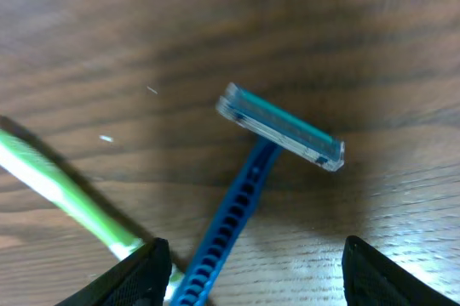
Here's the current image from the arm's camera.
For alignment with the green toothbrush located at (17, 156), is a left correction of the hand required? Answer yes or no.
Yes
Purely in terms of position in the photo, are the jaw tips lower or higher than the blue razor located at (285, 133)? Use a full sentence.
The jaw tips are lower in the photo.
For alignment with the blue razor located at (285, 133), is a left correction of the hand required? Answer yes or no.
No
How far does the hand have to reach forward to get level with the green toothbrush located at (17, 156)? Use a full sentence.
Along the tool axis, the green toothbrush located at (17, 156) sits beyond the tool tip by 0.039 m.
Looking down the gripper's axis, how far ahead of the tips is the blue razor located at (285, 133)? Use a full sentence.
The axial distance from the jaws to the blue razor located at (285, 133) is 0.020 m.
